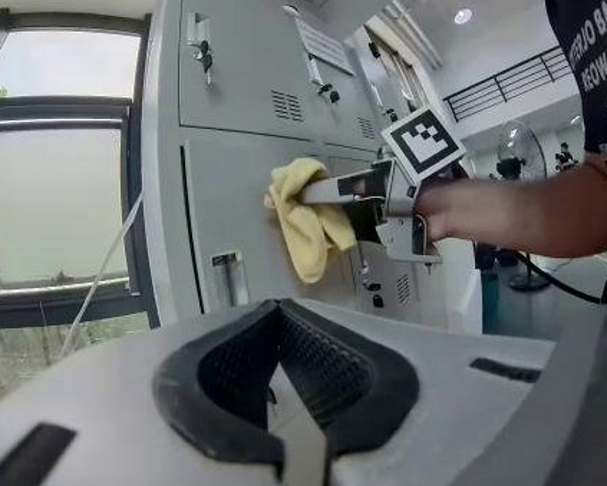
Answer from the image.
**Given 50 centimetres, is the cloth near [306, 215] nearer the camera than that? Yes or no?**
Yes

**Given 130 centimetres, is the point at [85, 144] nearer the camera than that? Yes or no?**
Yes

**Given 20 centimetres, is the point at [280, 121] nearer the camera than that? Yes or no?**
No

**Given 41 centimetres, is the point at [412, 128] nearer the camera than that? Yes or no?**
Yes

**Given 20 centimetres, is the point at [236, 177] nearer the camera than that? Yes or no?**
No

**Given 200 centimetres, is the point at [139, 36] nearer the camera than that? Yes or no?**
Yes

